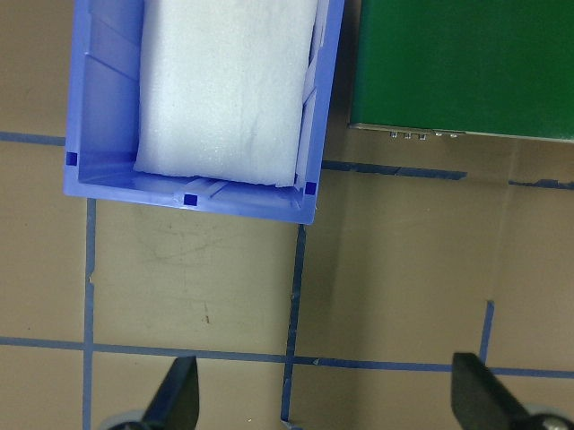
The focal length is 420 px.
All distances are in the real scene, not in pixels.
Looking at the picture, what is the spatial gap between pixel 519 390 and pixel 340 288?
271 millimetres

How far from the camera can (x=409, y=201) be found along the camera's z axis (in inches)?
19.07

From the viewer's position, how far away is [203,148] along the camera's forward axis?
43.3 cm

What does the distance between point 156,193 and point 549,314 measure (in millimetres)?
486

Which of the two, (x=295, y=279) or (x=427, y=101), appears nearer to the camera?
(x=427, y=101)

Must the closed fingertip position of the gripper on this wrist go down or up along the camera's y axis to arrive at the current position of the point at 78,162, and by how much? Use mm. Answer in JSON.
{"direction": "up", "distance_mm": 100}

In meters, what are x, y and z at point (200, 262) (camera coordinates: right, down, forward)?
(-0.103, 0.054, 0.484)

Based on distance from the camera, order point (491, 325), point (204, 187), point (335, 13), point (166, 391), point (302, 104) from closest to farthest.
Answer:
point (166, 391), point (335, 13), point (204, 187), point (302, 104), point (491, 325)

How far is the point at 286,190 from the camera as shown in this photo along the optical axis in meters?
0.445

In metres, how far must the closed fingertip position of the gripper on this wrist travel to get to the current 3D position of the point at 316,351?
0.363

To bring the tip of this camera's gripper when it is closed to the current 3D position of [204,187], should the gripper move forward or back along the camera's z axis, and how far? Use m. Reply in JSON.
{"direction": "forward", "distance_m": 0.216}

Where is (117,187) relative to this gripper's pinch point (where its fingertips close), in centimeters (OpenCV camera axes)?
(-14.9, -8.0, 17.1)

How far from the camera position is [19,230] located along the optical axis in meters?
0.469

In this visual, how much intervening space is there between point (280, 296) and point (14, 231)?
1.018 feet

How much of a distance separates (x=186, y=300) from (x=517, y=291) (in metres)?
0.401

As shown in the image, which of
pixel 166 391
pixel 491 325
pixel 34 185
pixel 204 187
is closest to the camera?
pixel 166 391

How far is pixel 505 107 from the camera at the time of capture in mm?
401

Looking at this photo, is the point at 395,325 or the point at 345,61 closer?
the point at 345,61

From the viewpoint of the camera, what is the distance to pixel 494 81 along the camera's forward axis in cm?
39.7

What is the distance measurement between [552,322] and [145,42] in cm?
57.1

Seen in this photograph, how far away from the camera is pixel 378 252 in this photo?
1.614 feet

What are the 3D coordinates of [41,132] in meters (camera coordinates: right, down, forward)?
(-0.271, -0.092, 0.454)

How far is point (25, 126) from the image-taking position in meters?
0.453

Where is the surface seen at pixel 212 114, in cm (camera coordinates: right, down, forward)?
(-8.0, -10.6, 42.9)

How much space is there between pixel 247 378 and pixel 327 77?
36.6cm

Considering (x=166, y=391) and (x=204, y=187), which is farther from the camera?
(x=204, y=187)

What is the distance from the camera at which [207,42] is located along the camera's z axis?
16.47 inches
